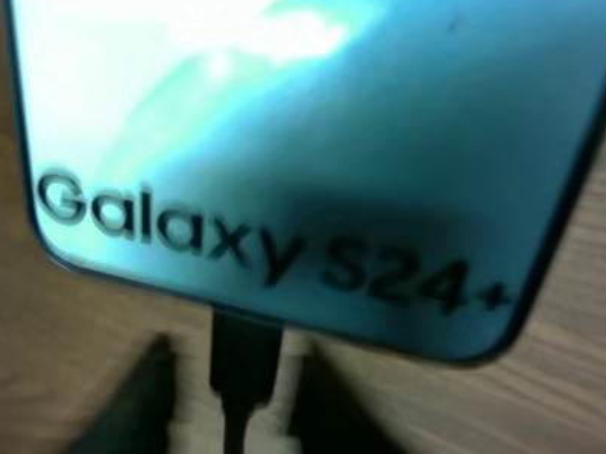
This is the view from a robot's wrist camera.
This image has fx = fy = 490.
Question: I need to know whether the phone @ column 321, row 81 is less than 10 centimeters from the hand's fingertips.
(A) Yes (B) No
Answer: (A)

